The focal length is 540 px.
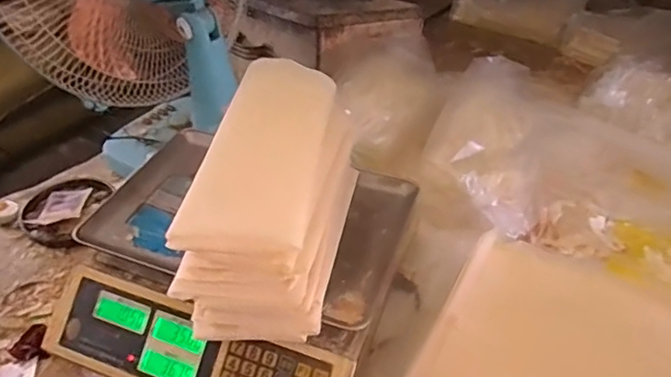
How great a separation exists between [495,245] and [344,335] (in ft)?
0.733

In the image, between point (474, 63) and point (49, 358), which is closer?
point (49, 358)

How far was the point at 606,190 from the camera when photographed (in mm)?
793

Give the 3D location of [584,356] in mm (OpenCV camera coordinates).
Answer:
(250, 169, 547)

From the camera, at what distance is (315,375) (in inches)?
20.36

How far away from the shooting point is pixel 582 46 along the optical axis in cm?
115.6

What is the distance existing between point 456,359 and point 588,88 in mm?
612

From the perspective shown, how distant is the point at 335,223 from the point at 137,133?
0.486 metres

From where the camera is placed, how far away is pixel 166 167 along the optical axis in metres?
0.681

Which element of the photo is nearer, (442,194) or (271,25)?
(442,194)

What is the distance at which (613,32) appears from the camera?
1.110 m

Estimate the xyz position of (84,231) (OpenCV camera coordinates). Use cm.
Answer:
(-27.4, 4.7, 59.3)

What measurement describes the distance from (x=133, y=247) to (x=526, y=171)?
0.493 m

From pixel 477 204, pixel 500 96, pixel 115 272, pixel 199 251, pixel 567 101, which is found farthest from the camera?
pixel 567 101

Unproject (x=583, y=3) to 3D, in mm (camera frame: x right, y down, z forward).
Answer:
(565, -422, 1239)

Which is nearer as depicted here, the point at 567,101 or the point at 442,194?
the point at 442,194

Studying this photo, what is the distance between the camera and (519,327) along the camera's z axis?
57.0 centimetres

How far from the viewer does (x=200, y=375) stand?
1.777ft

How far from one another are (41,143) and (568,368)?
5.394 ft

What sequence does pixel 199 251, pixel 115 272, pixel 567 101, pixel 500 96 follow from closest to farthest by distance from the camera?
pixel 199 251
pixel 115 272
pixel 500 96
pixel 567 101

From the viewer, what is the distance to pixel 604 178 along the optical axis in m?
0.813

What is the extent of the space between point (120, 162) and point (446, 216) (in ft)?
1.786

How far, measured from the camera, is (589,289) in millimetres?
612
